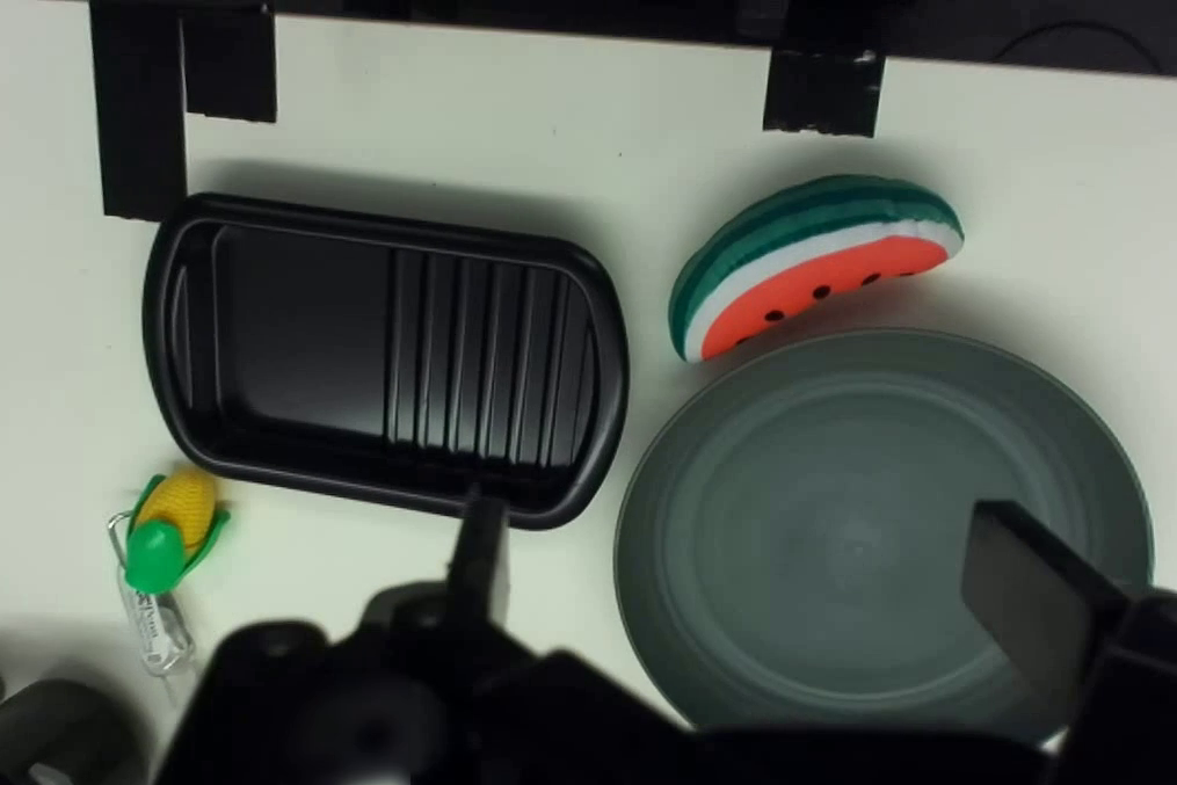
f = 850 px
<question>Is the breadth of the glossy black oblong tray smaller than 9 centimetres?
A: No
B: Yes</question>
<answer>A</answer>
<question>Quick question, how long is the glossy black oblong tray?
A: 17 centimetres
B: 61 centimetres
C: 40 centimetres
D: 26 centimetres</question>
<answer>D</answer>
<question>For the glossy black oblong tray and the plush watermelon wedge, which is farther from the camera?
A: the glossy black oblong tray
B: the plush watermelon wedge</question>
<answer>A</answer>
